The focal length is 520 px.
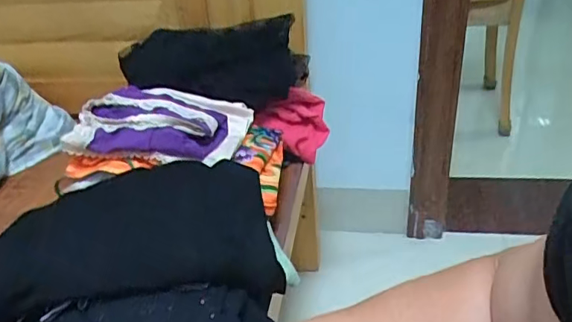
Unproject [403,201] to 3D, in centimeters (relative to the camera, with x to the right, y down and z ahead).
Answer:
(28.5, 9.8, 125.0)

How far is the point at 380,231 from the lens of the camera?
1270mm

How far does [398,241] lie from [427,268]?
0.112 meters

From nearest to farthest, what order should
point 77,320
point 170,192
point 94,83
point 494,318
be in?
1. point 494,318
2. point 77,320
3. point 170,192
4. point 94,83

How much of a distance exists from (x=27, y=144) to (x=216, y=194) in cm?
48.0

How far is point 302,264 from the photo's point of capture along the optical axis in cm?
117.2

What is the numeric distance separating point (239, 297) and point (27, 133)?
563mm

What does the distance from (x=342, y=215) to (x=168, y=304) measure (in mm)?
805

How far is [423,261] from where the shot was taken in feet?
4.245

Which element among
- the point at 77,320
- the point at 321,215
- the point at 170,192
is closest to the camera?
the point at 77,320

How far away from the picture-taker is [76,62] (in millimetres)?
991

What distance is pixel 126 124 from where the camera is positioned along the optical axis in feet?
1.998

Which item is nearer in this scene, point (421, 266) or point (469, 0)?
point (469, 0)

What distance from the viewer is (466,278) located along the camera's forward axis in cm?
40.3

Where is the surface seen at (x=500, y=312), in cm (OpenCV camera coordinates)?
(14.8, 10.4, 35.4)

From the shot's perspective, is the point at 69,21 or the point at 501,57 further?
the point at 501,57

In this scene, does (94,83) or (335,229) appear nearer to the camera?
(94,83)

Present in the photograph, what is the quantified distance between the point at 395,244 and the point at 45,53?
35.15 inches

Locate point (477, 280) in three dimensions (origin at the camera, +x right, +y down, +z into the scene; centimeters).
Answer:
(14.7, 9.2, 39.5)

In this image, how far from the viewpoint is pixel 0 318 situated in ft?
1.600

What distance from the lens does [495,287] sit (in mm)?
369

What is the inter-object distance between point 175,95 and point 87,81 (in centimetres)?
43.1

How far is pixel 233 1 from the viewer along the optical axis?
890 mm
